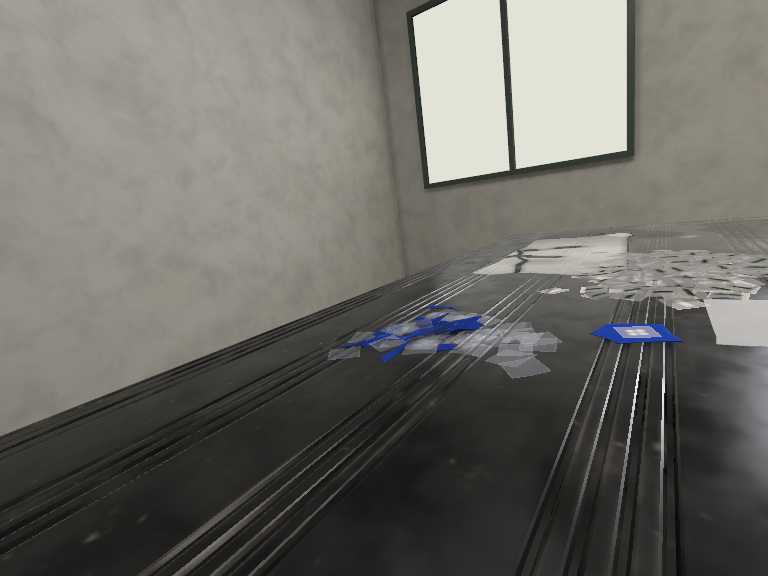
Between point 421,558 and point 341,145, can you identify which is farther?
point 341,145

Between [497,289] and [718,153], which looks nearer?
[497,289]

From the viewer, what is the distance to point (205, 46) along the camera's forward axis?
6.807 ft

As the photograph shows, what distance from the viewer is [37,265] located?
1.534 meters

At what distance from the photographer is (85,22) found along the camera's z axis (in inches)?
64.86

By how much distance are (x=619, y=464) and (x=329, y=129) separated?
3.032 m

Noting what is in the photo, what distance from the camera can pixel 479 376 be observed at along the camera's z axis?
0.648ft

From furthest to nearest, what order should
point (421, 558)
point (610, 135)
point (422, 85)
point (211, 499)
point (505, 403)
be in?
1. point (422, 85)
2. point (610, 135)
3. point (505, 403)
4. point (211, 499)
5. point (421, 558)

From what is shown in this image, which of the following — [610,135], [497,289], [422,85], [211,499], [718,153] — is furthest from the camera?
[422,85]

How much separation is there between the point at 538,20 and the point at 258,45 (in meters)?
1.861

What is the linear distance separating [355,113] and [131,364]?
2393 millimetres

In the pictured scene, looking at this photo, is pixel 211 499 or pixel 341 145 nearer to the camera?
pixel 211 499

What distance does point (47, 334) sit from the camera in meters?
1.563

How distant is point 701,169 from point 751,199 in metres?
0.304

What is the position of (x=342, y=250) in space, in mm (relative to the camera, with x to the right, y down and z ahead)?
(-326, -295, 2980)

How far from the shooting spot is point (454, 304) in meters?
0.342

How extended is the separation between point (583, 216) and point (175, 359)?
274.5 cm

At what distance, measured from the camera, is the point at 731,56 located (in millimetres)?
2087

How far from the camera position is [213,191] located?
2.125 m

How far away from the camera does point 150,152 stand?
1.863 m

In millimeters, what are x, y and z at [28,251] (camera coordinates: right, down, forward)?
(-1417, -146, 1512)

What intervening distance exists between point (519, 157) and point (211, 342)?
2.466 m

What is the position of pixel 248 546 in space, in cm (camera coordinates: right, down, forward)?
(-4.0, 7.6, 11.1)
